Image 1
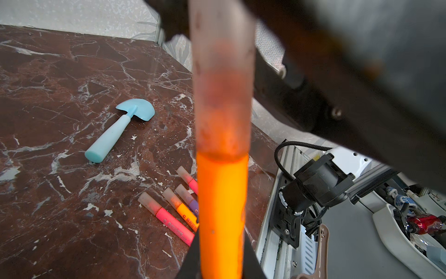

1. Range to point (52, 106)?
approximately 28.2 centimeters
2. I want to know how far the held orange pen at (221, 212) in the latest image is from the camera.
approximately 4.9 centimeters
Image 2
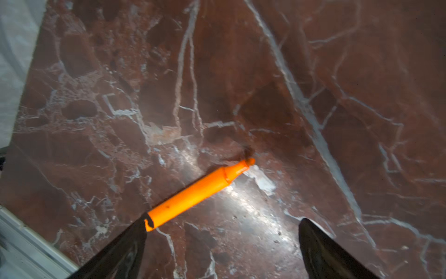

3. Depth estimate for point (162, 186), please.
approximately 15.0 centimeters
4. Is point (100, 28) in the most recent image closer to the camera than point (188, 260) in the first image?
nope
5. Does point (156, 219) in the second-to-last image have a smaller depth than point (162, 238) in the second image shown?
nope
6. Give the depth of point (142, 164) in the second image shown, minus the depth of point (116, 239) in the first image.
-5.7 centimeters
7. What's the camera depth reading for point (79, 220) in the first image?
approximately 20.1 centimeters
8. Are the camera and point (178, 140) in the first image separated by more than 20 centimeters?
yep
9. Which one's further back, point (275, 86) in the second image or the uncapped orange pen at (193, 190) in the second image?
the uncapped orange pen at (193, 190) in the second image
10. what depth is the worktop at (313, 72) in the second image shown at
approximately 10.9 centimeters
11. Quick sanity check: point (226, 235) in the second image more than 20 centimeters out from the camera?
nope
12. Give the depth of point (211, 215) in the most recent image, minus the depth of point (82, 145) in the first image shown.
-11.4 centimeters
